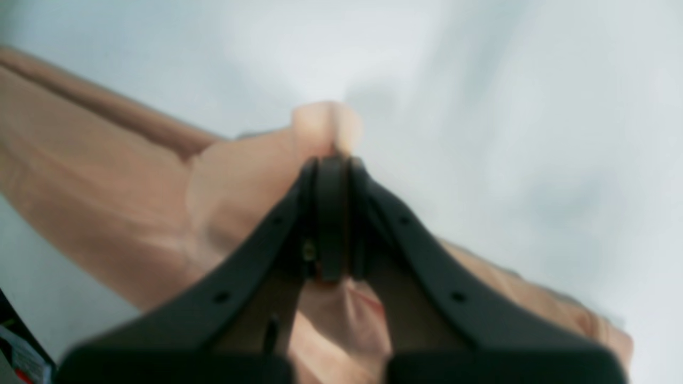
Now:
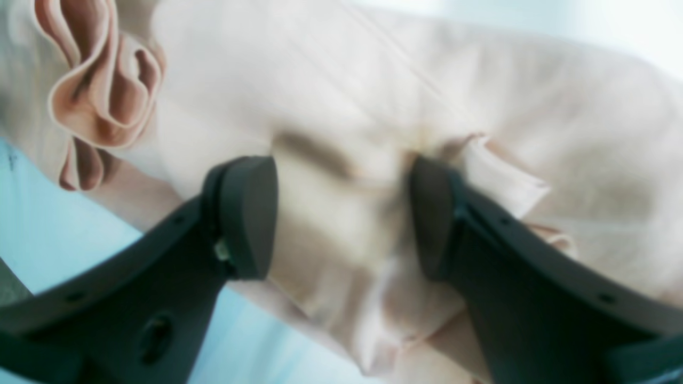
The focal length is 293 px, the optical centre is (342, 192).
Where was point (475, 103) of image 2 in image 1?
hidden
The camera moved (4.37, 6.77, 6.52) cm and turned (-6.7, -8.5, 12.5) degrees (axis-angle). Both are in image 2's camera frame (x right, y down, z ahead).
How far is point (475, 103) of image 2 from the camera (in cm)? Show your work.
Same point in image 1: hidden, so can't triangulate
Depth ~ 15.1 cm
